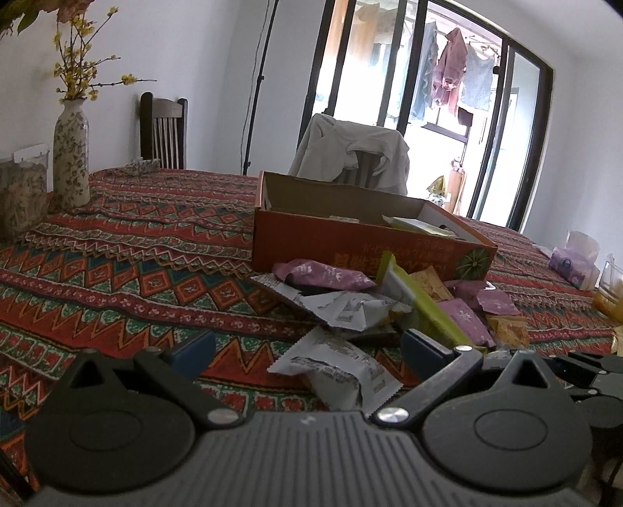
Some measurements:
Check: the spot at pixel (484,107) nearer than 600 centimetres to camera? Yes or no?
yes
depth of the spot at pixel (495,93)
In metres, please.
approx. 1.885 metres
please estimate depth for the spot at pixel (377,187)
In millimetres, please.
approx. 1305 millimetres
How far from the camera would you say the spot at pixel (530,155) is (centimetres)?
approx. 210.2 centimetres
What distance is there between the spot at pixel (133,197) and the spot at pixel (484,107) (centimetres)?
approx. 348.5 centimetres
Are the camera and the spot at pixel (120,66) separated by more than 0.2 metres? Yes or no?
yes
